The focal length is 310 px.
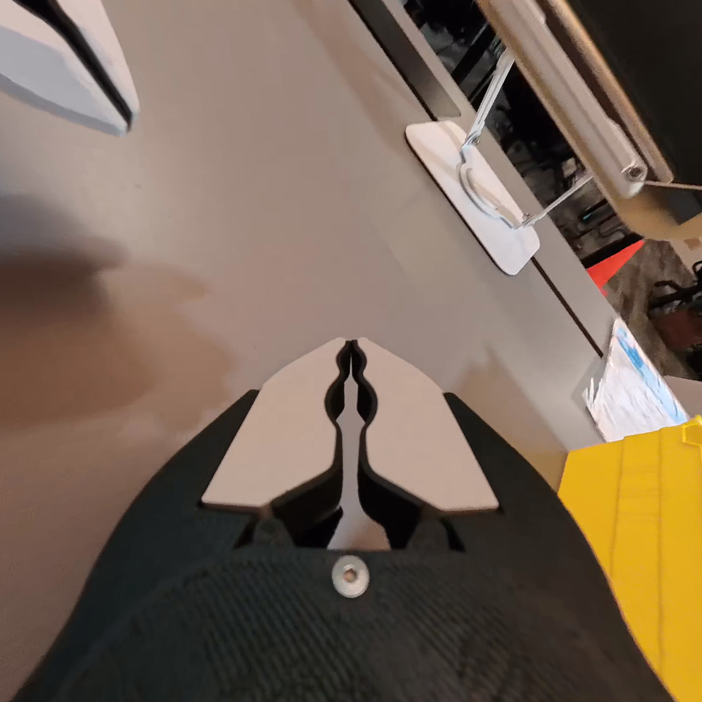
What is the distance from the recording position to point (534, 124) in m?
1.786

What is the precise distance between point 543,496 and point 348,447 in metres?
0.138

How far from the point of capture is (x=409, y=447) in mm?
78

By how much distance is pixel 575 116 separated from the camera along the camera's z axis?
0.273 metres

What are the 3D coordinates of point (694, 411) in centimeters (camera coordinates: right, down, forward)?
(210.5, 37.1, 191.7)

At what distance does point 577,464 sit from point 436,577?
323mm

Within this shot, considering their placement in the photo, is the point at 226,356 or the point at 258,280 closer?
the point at 226,356

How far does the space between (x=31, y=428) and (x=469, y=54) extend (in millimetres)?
2276

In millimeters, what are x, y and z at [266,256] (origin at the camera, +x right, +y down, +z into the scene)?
(-58, -65, 216)

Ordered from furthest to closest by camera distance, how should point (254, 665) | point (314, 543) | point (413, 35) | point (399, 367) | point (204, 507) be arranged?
point (413, 35), point (314, 543), point (399, 367), point (204, 507), point (254, 665)

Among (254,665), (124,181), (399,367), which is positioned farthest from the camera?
(124,181)

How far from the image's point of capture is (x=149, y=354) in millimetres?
158

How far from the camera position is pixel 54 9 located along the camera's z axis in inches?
3.56

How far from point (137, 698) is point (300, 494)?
1.37 inches

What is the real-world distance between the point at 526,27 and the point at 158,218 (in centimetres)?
33.4

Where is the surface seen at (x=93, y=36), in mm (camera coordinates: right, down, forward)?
(-78, -95, 97)

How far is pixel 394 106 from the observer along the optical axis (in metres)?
0.400

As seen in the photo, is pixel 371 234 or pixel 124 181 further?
pixel 371 234

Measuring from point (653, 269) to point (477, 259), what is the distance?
5.727 metres

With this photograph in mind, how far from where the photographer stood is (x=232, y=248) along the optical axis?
20.5 cm

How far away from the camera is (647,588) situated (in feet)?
0.578

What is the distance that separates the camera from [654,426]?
0.459 metres
